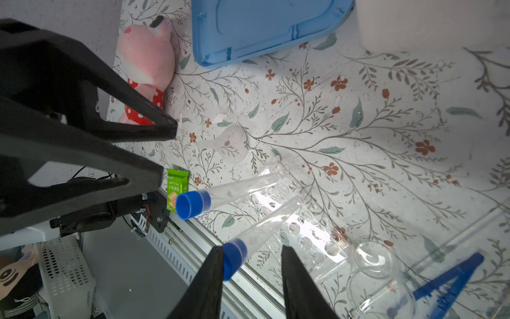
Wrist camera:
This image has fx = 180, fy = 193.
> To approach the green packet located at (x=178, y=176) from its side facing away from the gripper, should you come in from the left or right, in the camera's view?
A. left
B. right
A
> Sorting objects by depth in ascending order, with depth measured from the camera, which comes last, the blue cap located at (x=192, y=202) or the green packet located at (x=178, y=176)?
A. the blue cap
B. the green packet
B
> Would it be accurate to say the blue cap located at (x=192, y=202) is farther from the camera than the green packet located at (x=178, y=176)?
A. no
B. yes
A
